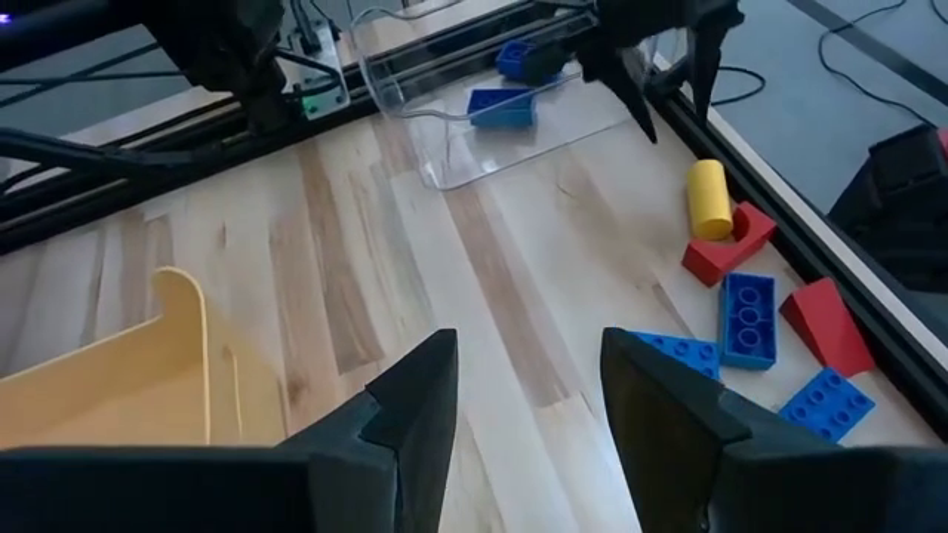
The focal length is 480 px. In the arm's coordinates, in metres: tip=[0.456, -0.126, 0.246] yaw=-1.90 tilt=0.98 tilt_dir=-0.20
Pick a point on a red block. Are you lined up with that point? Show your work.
Red block: at (815, 311)
Spot straight below the gripper: (565, 510)
Offset right in the picture: about 0.180 m
Offset up in the picture: about 0.114 m
Picture right, in the arm's axes = (cos(yaw), sin(yaw)) = (cos(-1.90), sin(-1.90)) = (-0.323, -0.946)
Picture up, in the arm's axes = (-sin(yaw), cos(yaw)) = (0.946, -0.323)
Move = offset right * picture right + offset up * picture up = 0.180 * (-0.323, -0.946) + 0.114 * (0.946, -0.323) = (0.050, -0.207) m
Goal = tip + move = (0.456, -0.126) + (0.050, -0.207) = (0.506, -0.333) m
Distance to move = sqrt(0.050^2 + (-0.207)^2) = 0.213 m
Lined up (within 0.02 m)? 0.213 >= 0.02, so no
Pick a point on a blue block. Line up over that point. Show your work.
Blue block: at (827, 407)
Spot straight below the gripper: (565, 510)
Offset right in the picture: about 0.165 m
Offset up in the picture: about 0.050 m
Picture right, in the arm's axes = (cos(yaw), sin(yaw)) = (cos(-1.90), sin(-1.90)) = (-0.323, -0.946)
Picture up, in the arm's axes = (-sin(yaw), cos(yaw)) = (0.946, -0.323)
Move = offset right * picture right + offset up * picture up = 0.165 * (-0.323, -0.946) + 0.050 * (0.946, -0.323) = (-0.006, -0.172) m
Goal = tip + move = (0.456, -0.126) + (-0.006, -0.172) = (0.450, -0.298) m
Distance to move = sqrt((-0.006)^2 + (-0.172)^2) = 0.172 m
Lined up before the move (within 0.02 m)? 0.172 >= 0.02, so no
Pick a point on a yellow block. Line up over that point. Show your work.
Yellow block: at (708, 199)
Spot straight below the gripper: (565, 510)
Offset right in the picture: about 0.132 m
Offset up in the picture: about 0.212 m
Picture right, in the arm's axes = (cos(yaw), sin(yaw)) = (cos(-1.90), sin(-1.90)) = (-0.323, -0.946)
Picture up, in the arm's axes = (-sin(yaw), cos(yaw)) = (0.946, -0.323)
Move = offset right * picture right + offset up * picture up = 0.132 * (-0.323, -0.946) + 0.212 * (0.946, -0.323) = (0.158, -0.193) m
Goal = tip + move = (0.456, -0.126) + (0.158, -0.193) = (0.614, -0.319) m
Distance to move = sqrt(0.158^2 + (-0.193)^2) = 0.249 m
Lined up before the move (within 0.02 m)? 0.249 >= 0.02, so no
